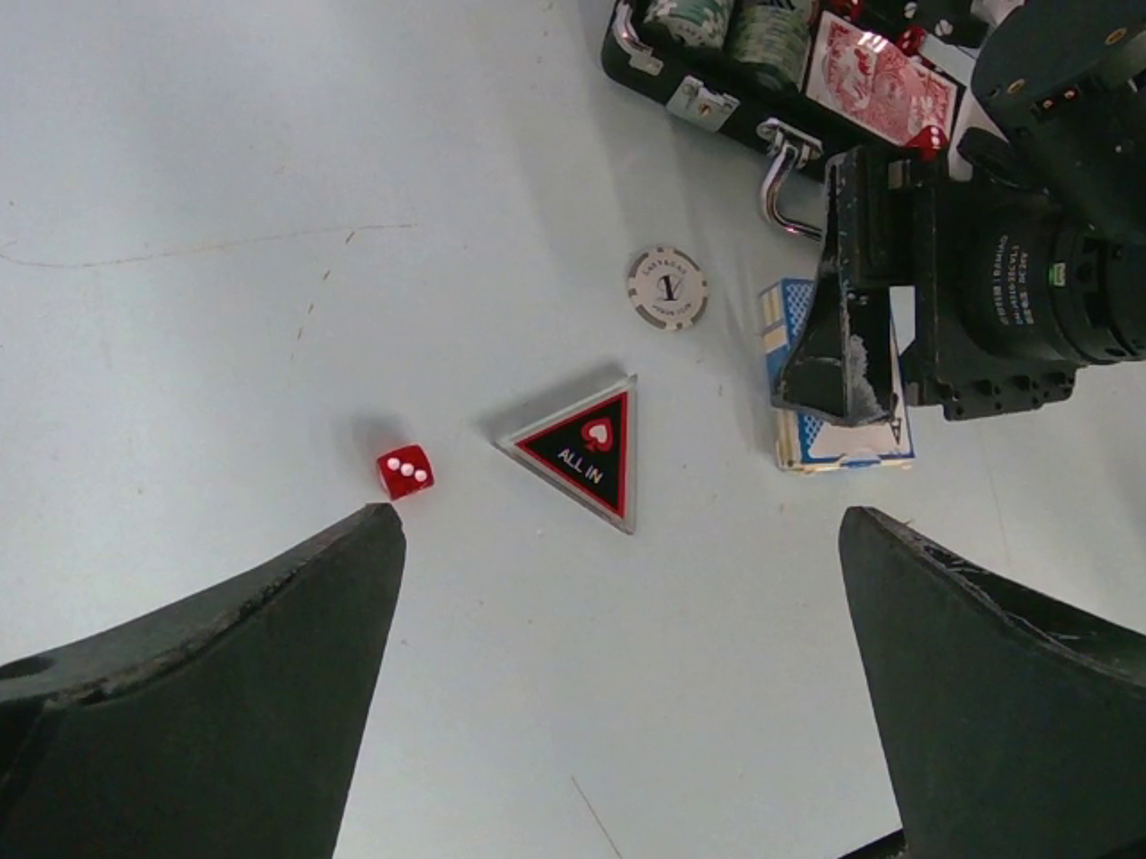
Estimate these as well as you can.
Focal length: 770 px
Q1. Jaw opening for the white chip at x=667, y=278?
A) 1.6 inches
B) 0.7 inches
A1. A) 1.6 inches

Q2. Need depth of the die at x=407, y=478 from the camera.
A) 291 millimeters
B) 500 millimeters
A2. A) 291 millimeters

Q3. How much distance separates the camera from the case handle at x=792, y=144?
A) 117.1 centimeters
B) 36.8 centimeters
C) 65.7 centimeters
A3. B) 36.8 centimeters

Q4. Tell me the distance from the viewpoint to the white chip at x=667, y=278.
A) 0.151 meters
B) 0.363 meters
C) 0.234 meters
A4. B) 0.363 meters

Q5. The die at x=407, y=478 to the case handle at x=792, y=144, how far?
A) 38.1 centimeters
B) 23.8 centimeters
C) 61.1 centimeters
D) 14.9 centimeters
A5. B) 23.8 centimeters

